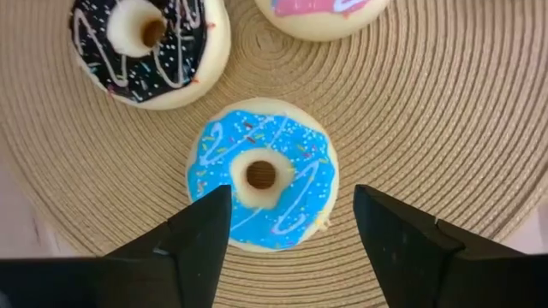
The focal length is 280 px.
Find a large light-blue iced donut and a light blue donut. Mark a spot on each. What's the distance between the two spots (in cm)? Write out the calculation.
Large light-blue iced donut: pixel (261, 129), depth ≈ 13.4 cm
Light blue donut: pixel (271, 229), depth ≈ 13.7 cm
Offset in the image plane ≈ 4.9 cm
Depth offset = 13.7 - 13.4 = 0.3 cm
Distance = √(offset in the image plane² + depth offset²) = √(4.9² + 0.3²) = 4.9 cm
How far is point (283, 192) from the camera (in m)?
0.14
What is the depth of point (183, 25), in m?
0.13
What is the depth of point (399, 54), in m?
0.15
